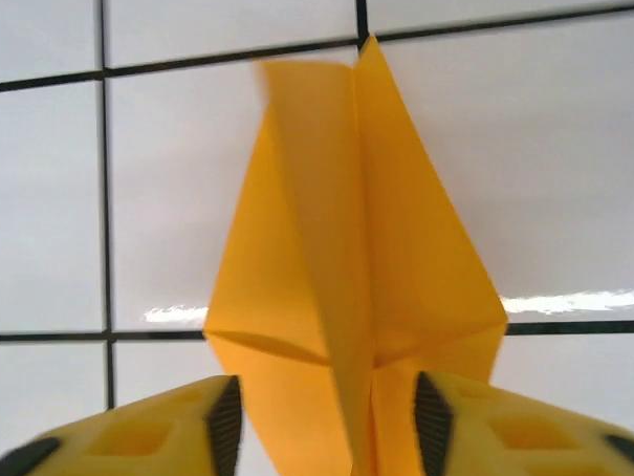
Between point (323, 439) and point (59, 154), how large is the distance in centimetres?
14.5

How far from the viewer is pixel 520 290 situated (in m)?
0.13

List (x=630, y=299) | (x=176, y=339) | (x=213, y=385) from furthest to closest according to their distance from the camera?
1. (x=176, y=339)
2. (x=630, y=299)
3. (x=213, y=385)

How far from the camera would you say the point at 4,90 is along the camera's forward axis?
0.17 metres

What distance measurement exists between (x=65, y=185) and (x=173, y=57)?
0.211ft

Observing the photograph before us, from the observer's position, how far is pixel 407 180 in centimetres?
13.8

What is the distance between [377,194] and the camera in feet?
0.46

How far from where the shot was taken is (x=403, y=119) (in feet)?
0.45

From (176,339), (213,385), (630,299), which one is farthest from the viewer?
(176,339)

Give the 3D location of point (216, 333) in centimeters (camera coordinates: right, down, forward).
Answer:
(-3.5, 3.3, 14.3)

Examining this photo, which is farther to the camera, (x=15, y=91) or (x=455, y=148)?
(x=15, y=91)

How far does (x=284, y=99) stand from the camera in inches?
5.65

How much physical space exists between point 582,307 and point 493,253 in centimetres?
3.2

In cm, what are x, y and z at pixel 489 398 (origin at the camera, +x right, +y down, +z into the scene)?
(3.1, 2.9, 7.4)

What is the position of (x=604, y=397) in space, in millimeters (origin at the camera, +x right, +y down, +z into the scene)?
(89, 50, 126)

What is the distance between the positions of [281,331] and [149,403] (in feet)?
0.22

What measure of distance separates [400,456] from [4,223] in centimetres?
17.1

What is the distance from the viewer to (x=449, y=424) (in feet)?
0.24

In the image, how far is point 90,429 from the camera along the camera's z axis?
6.7 centimetres

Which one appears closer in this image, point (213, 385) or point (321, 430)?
point (213, 385)

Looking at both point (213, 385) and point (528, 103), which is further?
point (528, 103)

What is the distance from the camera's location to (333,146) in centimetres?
14.0
